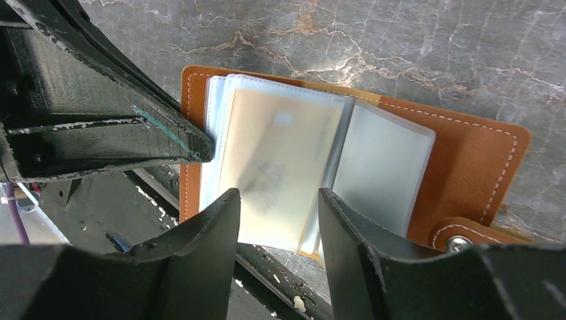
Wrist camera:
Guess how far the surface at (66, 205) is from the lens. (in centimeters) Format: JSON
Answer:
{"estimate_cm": 28.6}
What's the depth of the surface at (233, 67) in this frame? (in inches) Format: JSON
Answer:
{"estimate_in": 7.4}
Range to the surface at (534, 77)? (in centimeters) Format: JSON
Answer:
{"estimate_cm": 12.2}
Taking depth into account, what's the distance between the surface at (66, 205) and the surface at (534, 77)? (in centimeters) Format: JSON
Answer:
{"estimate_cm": 37.2}
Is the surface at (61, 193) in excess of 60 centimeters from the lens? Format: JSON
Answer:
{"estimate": false}
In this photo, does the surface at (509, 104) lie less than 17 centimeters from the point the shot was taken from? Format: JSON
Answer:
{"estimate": true}
